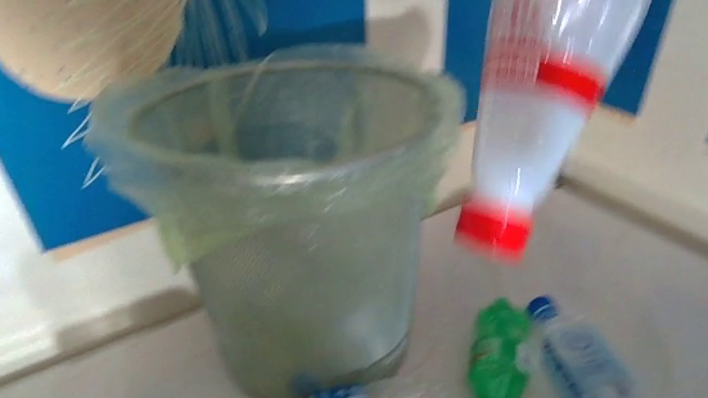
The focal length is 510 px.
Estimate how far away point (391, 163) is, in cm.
35.1
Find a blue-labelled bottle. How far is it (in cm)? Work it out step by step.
Location: (595, 387)
Edge pixels: (551, 379), (603, 339)
Apparent span = sqrt((603 - 551)^2 + (379 - 339)^2) = 66 px
Physical span ≈ 6.5 cm
Depth = focal length * physical span / apparent span = 510 * 6.5 / 66 = 50.2 cm
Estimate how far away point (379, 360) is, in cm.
49.8
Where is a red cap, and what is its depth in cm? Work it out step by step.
Location: (499, 230)
Edge pixels: (488, 252), (499, 205)
Apparent span = sqrt((499 - 488)^2 + (252 - 205)^2) = 48 px
Physical span ≈ 1.9 cm
Depth = focal length * physical span / apparent span = 510 * 1.9 / 48 = 20.2 cm
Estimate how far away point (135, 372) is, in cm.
56.1
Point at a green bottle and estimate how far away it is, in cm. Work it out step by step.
Location: (499, 370)
Edge pixels: (469, 369), (528, 371)
Apparent span = sqrt((528 - 469)^2 + (371 - 369)^2) = 59 px
Physical span ≈ 5.6 cm
Depth = focal length * physical span / apparent span = 510 * 5.6 / 59 = 48.4 cm
